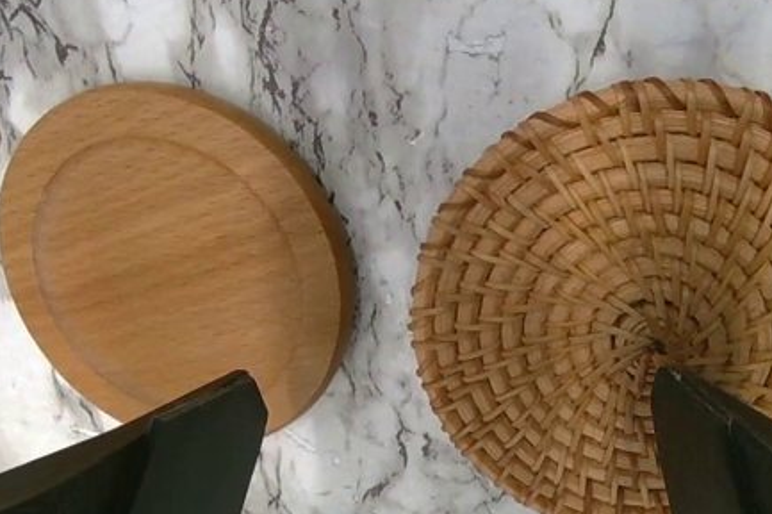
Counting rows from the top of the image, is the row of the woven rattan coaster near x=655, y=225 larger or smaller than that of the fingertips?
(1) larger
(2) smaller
2
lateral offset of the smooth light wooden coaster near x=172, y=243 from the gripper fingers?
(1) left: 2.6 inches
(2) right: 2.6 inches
1
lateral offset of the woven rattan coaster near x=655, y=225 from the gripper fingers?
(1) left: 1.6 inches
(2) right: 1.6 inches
2
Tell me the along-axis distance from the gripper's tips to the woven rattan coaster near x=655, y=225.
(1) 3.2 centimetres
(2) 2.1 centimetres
2
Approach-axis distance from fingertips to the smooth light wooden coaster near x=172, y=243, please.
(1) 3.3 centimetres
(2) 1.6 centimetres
1
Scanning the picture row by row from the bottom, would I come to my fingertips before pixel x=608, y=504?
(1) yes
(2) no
2
